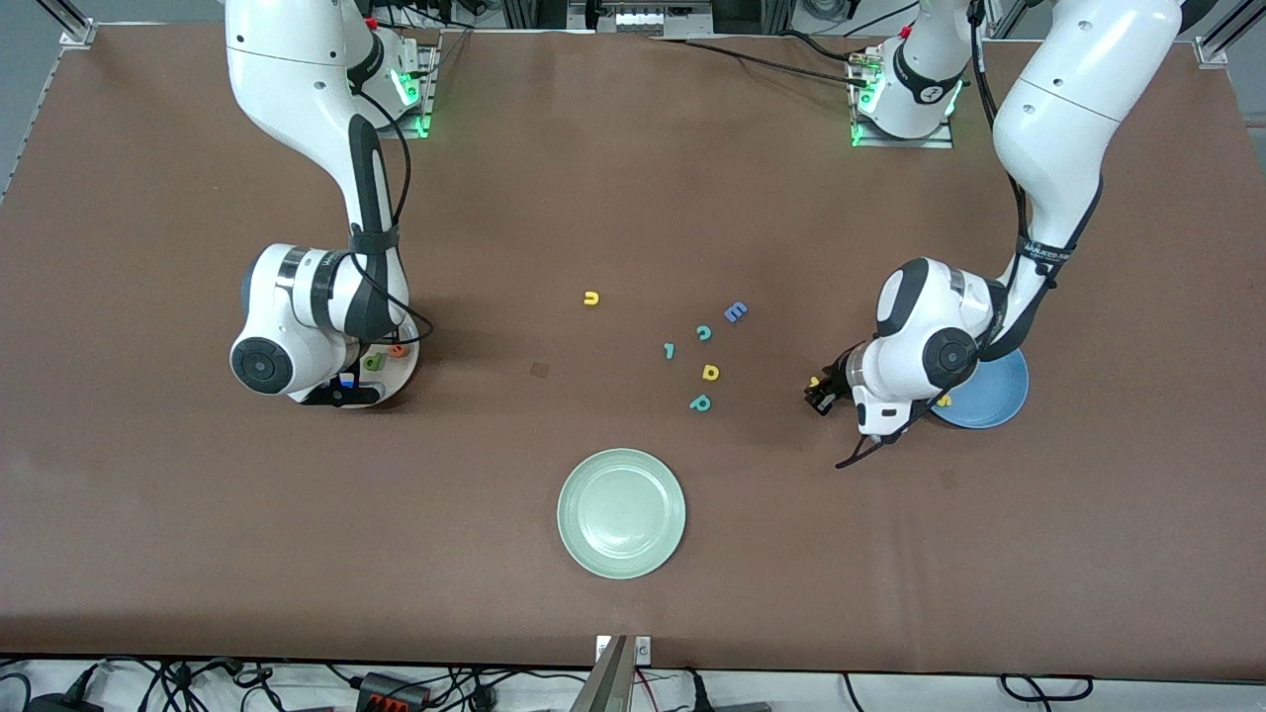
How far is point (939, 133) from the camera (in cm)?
127.5
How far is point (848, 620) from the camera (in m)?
0.978
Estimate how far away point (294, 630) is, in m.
0.973
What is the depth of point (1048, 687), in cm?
95.5
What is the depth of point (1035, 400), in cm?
109.1
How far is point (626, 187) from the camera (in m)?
1.223
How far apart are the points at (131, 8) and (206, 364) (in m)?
2.195
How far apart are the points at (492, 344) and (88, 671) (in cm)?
77.0
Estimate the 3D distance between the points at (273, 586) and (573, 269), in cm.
70.2
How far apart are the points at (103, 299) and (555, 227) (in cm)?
81.5
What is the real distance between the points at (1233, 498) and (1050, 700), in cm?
44.8
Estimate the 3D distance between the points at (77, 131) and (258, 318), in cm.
94.3
